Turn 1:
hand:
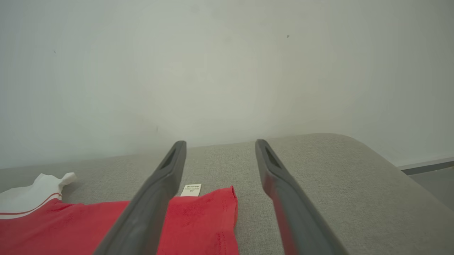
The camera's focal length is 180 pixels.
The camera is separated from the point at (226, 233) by 20.0 cm.
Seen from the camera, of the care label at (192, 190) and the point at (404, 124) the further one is the point at (404, 124).
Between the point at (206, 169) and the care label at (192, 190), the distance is 5.5 cm.
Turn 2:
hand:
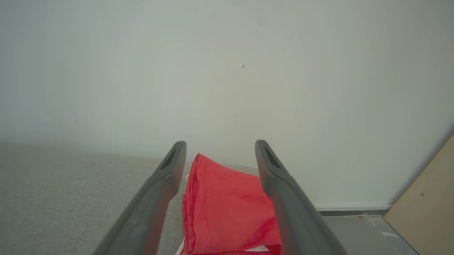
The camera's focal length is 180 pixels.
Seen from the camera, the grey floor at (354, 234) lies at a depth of 69.6 cm.
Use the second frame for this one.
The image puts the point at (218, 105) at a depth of 44.1 cm.
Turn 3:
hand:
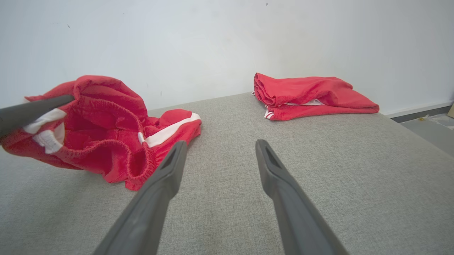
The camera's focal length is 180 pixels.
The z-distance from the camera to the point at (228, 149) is 25.8 cm.
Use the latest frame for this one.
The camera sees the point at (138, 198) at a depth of 6.9 cm.
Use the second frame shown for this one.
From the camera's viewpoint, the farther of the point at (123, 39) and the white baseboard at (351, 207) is the white baseboard at (351, 207).
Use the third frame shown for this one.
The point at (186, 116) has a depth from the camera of 30.7 cm.
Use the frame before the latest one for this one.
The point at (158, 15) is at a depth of 34.1 cm.
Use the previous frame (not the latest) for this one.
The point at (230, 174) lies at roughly 29.3 cm from the camera.
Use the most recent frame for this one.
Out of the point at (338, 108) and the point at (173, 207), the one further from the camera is the point at (338, 108).
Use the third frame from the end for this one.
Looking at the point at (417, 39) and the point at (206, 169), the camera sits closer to the point at (206, 169).
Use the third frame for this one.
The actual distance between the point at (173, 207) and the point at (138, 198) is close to 13.9 cm.
